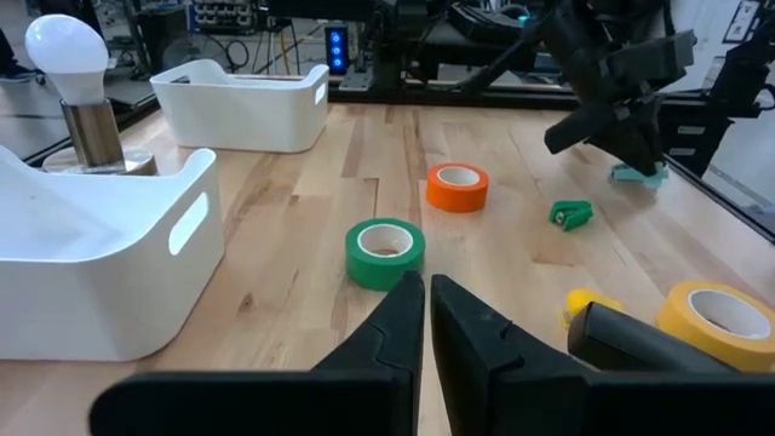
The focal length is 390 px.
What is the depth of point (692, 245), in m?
0.35
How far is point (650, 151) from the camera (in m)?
0.42
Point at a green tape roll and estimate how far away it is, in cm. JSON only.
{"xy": [383, 241], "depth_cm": 32.0}
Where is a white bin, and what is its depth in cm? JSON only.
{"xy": [68, 319], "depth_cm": 20.2}
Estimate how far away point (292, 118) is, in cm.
46.7
